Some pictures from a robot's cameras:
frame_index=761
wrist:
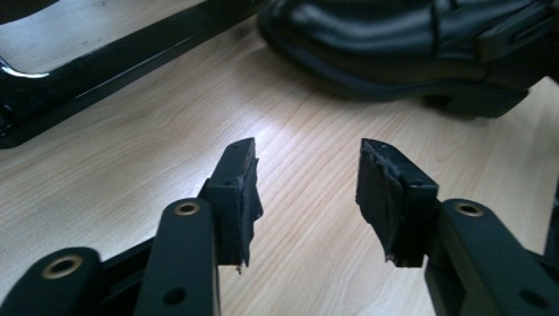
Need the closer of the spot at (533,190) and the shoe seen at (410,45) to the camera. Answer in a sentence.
Comparing the spot at (533,190) with the shoe seen at (410,45), the nearer to the camera is the shoe seen at (410,45).
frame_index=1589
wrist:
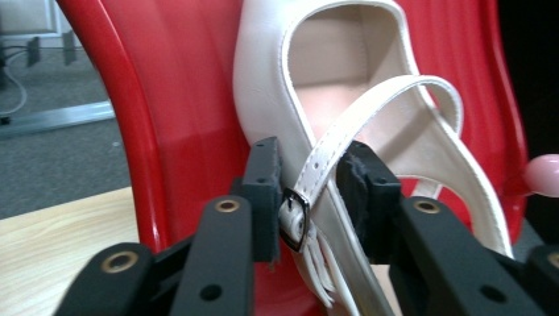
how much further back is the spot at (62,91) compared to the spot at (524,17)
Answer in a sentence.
The extra depth of the spot at (62,91) over the spot at (524,17) is 252 mm.
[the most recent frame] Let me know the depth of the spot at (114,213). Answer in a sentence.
From where the picture was taken, the spot at (114,213) is about 438 mm away.
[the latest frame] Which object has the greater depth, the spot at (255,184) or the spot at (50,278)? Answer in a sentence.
Seen from the camera, of the spot at (255,184) and the spot at (50,278) the further one is the spot at (50,278).
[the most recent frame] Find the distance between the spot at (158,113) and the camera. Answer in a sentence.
The range from the camera to the spot at (158,113) is 127 mm.
